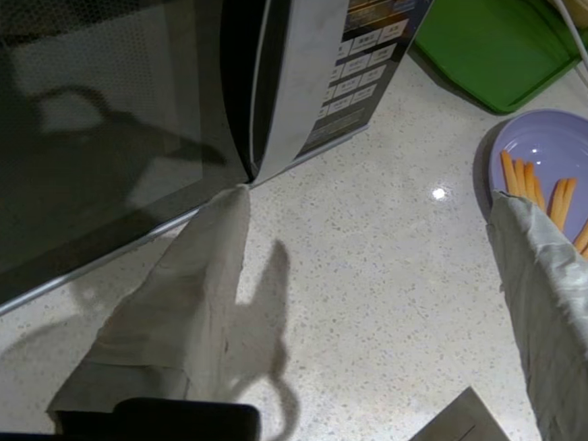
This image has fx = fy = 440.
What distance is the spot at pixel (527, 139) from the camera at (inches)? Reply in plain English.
The spot at pixel (527, 139) is at a depth of 16.9 inches.

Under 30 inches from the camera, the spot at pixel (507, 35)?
yes

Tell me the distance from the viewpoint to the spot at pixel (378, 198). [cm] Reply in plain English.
The estimated depth of the spot at pixel (378, 198) from the camera is 37.4 centimetres.

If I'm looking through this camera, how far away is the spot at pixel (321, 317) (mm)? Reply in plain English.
In this image, the depth of the spot at pixel (321, 317) is roughly 328 millimetres.

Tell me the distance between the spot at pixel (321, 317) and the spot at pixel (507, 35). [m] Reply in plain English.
The vector from the spot at pixel (321, 317) to the spot at pixel (507, 35) has a length of 0.399 metres.

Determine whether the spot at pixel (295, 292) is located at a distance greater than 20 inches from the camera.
no

